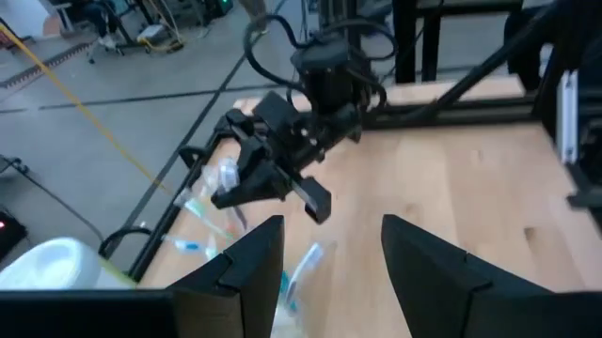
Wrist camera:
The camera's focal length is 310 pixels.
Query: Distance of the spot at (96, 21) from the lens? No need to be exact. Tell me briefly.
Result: 3.93 m from the camera.
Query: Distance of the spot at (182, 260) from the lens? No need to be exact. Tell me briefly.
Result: 0.56 m from the camera.
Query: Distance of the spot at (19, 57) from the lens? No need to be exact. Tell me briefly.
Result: 4.63 m from the camera.
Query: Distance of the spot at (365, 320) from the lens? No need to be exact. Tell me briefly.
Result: 0.42 m from the camera.
